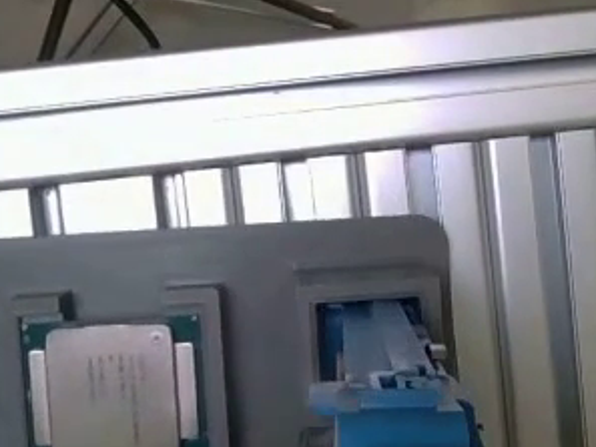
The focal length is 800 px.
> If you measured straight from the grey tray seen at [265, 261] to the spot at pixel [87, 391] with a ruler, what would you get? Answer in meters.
Around 0.067 meters.
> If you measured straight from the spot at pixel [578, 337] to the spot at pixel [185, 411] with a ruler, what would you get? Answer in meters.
Around 0.131 meters.
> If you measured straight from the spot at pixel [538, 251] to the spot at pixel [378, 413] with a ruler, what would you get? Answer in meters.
Around 0.157 meters.
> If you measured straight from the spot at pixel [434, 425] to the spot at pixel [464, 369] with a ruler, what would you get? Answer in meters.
Around 0.146 meters.
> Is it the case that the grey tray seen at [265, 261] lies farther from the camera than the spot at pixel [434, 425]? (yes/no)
Yes.
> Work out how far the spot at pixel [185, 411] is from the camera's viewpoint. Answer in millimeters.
Around 245 millimeters.
